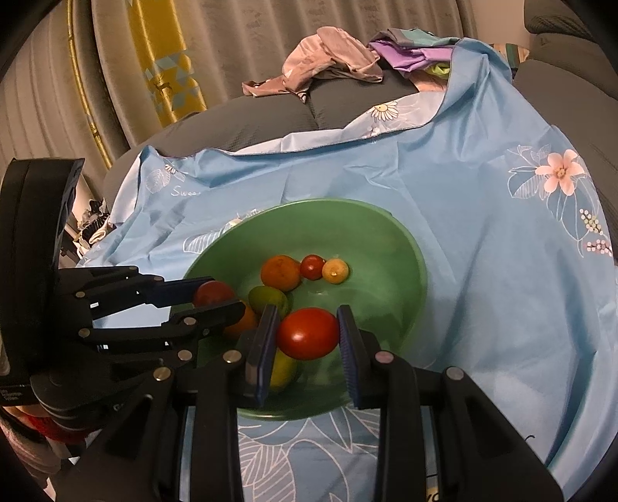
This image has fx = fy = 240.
What's the z-distance of the bright red tomato located at <308, 335> from the camera?
Estimated at 100 mm.
Camera-to-bowl located at <386, 247> range?
200 mm from the camera.
I need to know: is the spot at pixel <396, 297> nearer the camera than the yellow patterned panel located at <169, 73> is?
yes
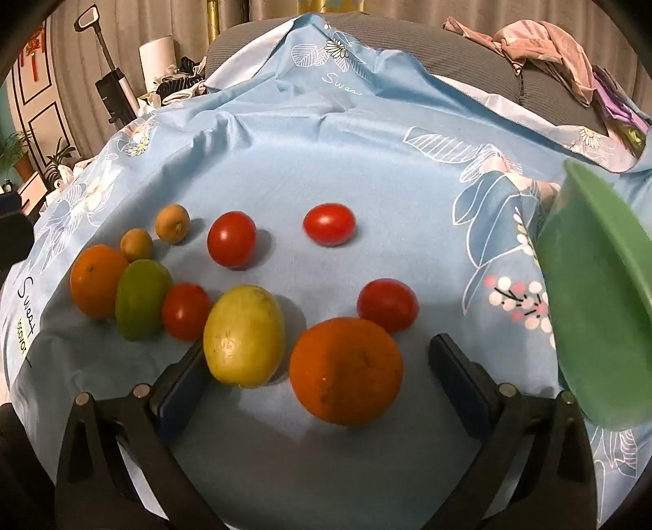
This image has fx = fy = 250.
What's the z-distance of the spot at pixel <377, 250> from the camera?
Estimated at 149 mm.
Camera-to-blue cloth located at <367, 155> range?
216 mm from the camera.
I need to know: is the spot at pixel <269, 91> nearer the camera than the spot at pixel <399, 233> is?
no
